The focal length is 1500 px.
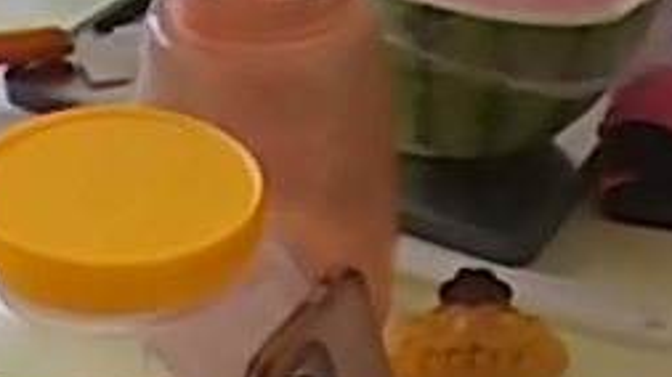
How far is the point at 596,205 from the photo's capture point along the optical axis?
0.838m

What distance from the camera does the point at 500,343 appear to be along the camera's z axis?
0.684 meters

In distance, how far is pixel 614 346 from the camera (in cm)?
73.2

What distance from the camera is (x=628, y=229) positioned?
2.703 ft

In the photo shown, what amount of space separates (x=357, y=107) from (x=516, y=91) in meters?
0.115

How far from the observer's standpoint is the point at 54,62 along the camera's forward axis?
0.913m

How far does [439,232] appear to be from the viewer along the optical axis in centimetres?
79.9

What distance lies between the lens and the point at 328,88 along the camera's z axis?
645mm

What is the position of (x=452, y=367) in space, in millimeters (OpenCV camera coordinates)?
(54, 83, 693)

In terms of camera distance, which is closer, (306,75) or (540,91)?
(306,75)

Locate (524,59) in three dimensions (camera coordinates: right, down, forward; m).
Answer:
(0.094, -0.064, 0.743)

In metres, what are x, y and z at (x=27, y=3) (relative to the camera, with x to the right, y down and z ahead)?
(-0.202, -0.122, 0.999)

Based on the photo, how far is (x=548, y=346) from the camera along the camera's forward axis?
0.697m

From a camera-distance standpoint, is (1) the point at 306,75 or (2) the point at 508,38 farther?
(2) the point at 508,38

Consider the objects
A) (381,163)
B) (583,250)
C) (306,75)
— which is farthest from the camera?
(583,250)

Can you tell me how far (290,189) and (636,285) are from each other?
0.756 feet

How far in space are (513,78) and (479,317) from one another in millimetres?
128

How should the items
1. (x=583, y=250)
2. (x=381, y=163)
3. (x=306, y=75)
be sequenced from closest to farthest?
1. (x=306, y=75)
2. (x=381, y=163)
3. (x=583, y=250)

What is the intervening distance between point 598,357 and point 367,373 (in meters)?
0.231

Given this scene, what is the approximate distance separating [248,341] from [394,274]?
6.18 inches

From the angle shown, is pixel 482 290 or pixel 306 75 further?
pixel 482 290

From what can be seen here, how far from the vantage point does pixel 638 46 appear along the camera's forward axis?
76.5 centimetres

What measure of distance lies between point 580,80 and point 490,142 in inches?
2.35
